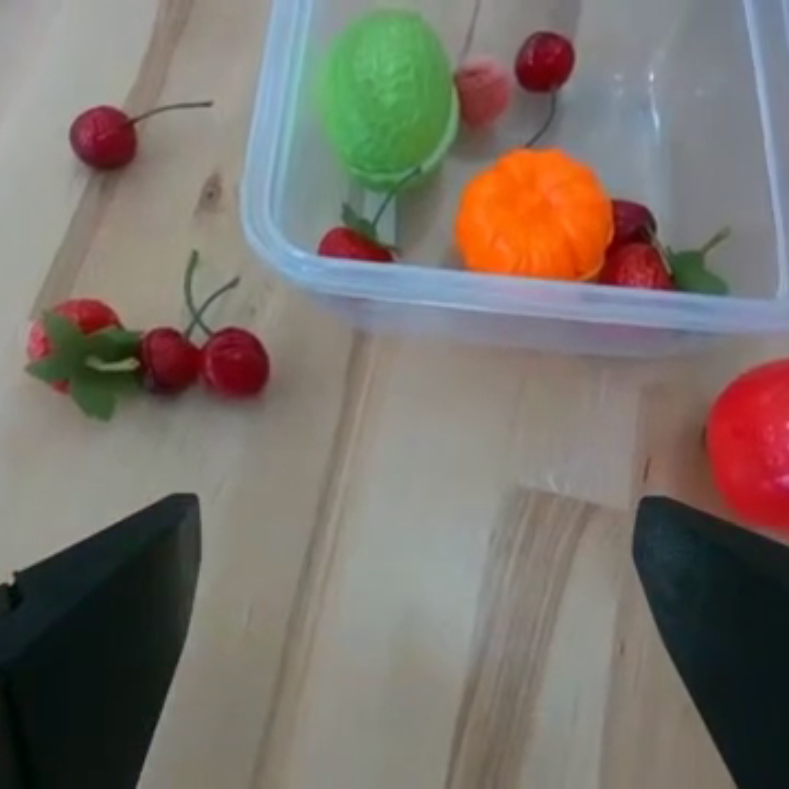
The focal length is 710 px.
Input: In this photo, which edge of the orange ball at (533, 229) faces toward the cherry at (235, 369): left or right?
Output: left
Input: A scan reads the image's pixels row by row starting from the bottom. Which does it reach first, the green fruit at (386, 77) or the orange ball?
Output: the orange ball
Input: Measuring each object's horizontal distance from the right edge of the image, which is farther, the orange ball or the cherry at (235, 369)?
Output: the cherry
